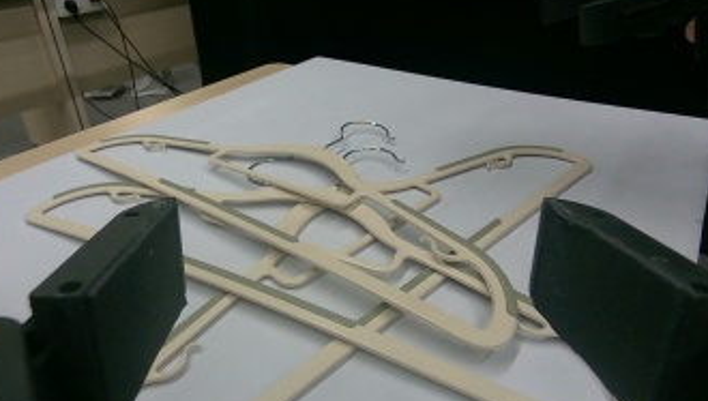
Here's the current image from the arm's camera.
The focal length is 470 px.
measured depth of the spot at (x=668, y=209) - 14.3 in
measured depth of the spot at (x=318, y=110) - 20.9 in
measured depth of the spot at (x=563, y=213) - 3.6 in
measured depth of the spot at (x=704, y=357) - 2.7 in
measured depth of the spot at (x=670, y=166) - 16.5 in
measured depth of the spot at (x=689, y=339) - 2.7 in
